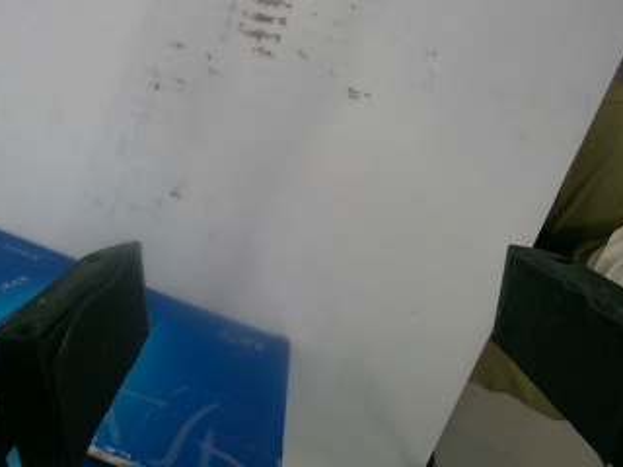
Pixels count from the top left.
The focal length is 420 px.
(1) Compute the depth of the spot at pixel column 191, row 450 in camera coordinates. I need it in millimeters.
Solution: About 173 mm.
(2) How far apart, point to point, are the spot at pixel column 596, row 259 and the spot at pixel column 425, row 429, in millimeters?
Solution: About 260 mm.
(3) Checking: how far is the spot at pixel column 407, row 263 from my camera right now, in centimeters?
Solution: About 31.8 cm.
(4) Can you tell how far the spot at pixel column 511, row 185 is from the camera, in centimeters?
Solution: About 31.4 cm.
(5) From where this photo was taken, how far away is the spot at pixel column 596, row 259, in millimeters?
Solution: About 448 mm.
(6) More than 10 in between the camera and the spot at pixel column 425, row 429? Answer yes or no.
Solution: Yes.
